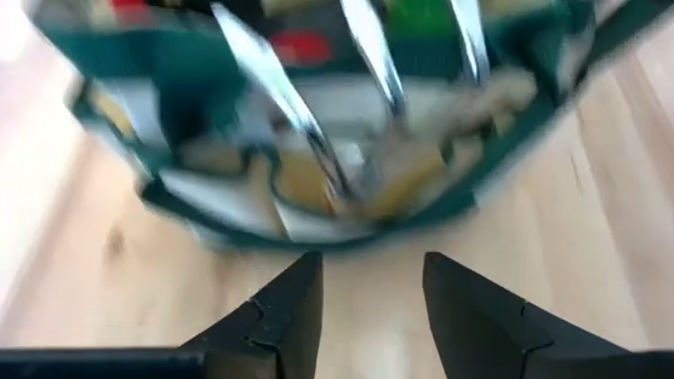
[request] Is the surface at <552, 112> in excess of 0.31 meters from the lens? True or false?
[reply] false
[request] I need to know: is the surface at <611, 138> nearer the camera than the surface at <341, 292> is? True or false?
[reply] false
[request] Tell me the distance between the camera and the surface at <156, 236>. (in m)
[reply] Its depth is about 0.239 meters.
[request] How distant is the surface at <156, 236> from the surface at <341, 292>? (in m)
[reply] The distance is about 0.118 meters.
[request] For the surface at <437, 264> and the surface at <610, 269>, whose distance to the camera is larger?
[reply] The more distant is the surface at <610, 269>.
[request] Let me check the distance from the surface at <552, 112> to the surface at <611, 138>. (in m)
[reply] They're about 0.188 meters apart.
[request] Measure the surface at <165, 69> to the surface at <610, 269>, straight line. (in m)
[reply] Best guess: 0.256 meters.
